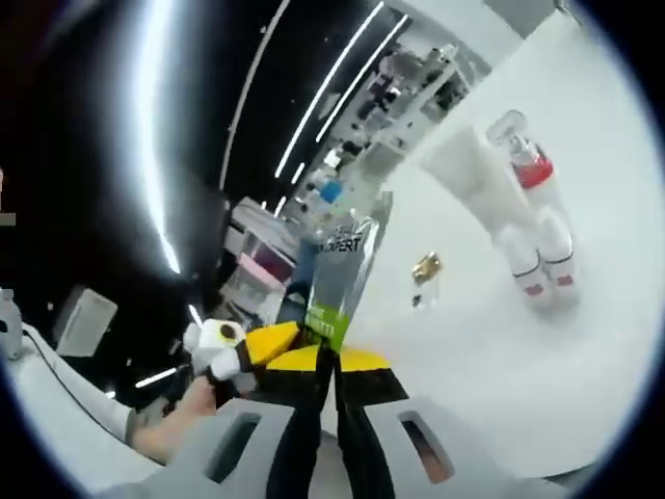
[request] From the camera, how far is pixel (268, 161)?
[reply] 4.67 m.
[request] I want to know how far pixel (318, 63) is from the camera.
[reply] 3.00 m.
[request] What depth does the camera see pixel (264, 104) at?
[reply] 3.18 m.
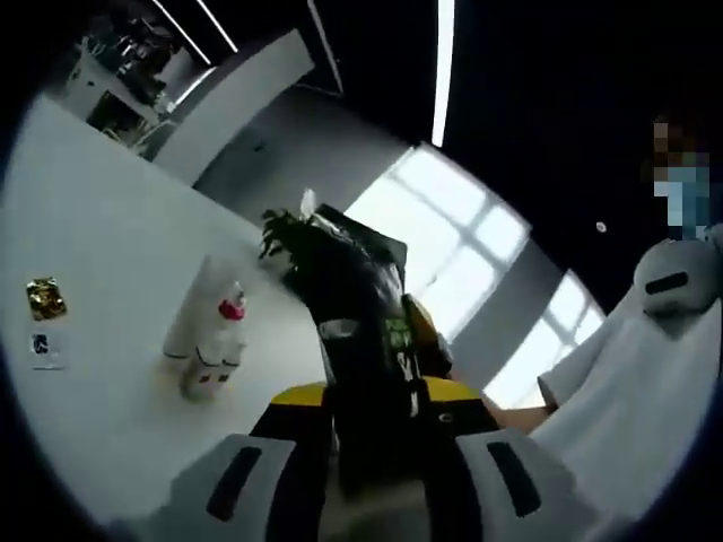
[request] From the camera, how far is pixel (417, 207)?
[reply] 2.55 m.
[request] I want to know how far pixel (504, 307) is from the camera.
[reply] 2.22 m.
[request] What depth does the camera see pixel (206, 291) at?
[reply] 0.22 m.
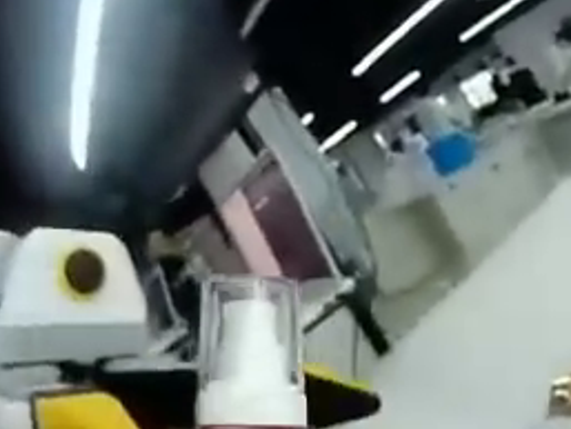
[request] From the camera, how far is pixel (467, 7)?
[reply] 4.64 m.
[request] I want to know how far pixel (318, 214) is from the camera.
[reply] 0.76 m.
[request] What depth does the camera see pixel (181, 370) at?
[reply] 0.20 m.
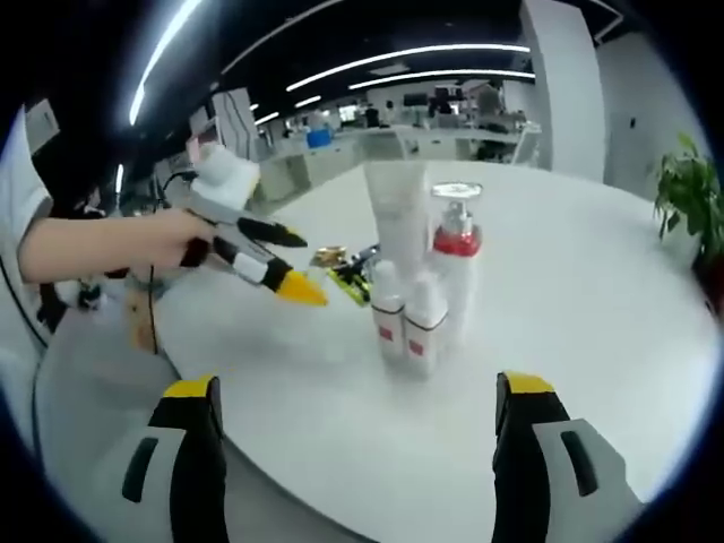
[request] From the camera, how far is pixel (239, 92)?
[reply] 3.18 m.
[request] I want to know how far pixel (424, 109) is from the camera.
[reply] 3.77 m.
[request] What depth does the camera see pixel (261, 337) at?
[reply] 0.31 m.
